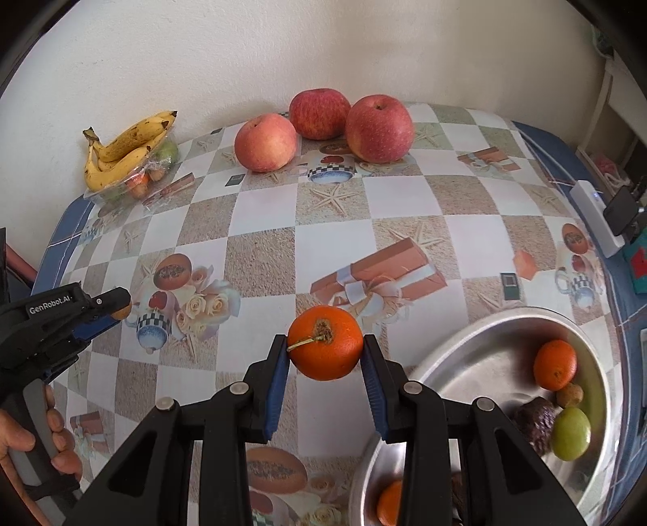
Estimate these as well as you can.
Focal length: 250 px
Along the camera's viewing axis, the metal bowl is 14.8 cm out.
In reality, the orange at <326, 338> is 3.4 cm wide.
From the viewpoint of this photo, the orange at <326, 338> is 10.5 cm away.
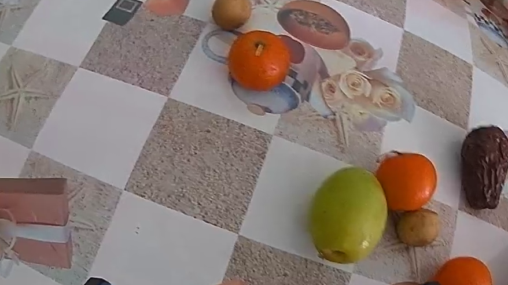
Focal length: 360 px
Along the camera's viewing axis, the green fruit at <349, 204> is 16.6 cm out.
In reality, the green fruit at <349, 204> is 3.9 cm wide.
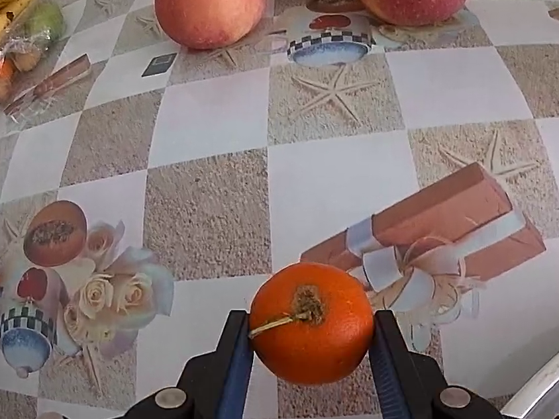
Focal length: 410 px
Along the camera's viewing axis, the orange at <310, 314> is 10.5 cm out.
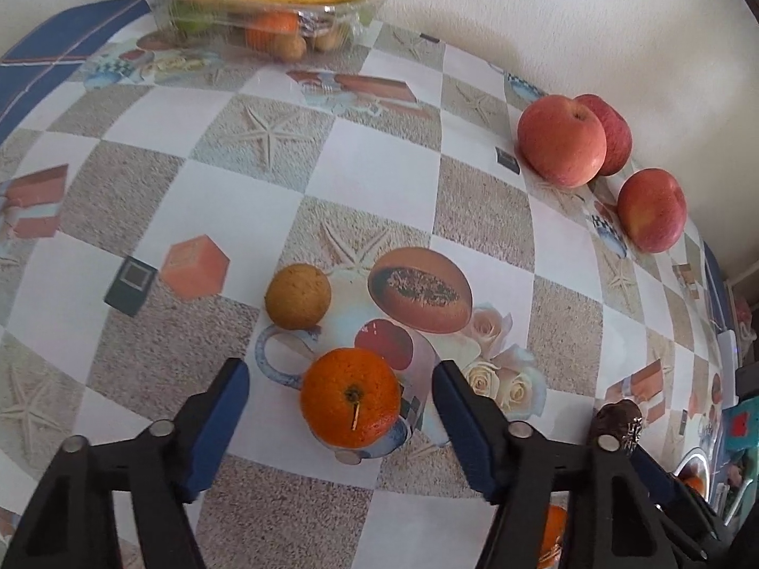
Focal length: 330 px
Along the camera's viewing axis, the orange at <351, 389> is 10.5 cm out.
